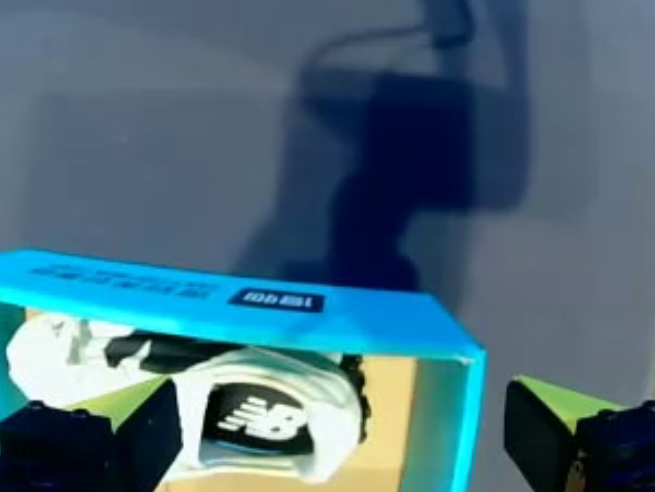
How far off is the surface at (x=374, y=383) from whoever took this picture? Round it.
Approximately 36cm
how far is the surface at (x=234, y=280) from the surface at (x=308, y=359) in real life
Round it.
Approximately 8cm
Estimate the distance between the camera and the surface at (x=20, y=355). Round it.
Approximately 30cm
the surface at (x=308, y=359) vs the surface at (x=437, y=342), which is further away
The surface at (x=308, y=359)
